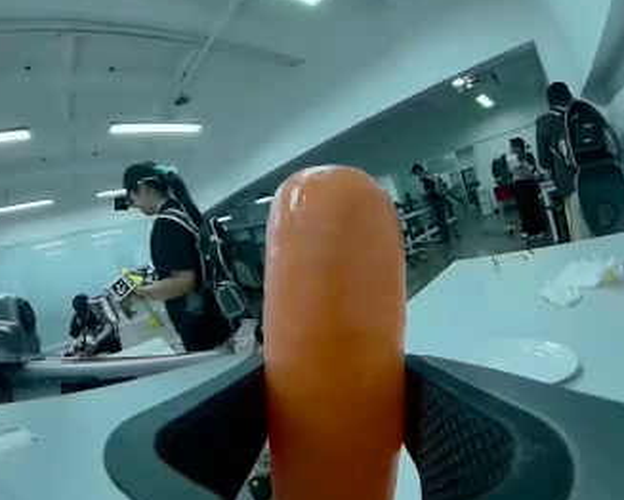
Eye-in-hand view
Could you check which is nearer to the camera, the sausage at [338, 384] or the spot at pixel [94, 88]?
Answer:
The sausage at [338, 384] is the nearer one.
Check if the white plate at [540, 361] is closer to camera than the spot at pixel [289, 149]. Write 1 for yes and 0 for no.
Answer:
1
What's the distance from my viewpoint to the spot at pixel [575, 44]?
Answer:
Approximately 1051 mm.
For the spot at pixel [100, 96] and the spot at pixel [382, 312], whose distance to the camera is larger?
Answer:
Farther: the spot at pixel [100, 96]
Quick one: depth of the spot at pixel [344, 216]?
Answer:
I'd estimate 82 mm.
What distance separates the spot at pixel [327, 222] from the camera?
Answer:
Around 82 mm.
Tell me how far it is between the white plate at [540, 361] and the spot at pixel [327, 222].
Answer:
Somewhere around 458 mm.
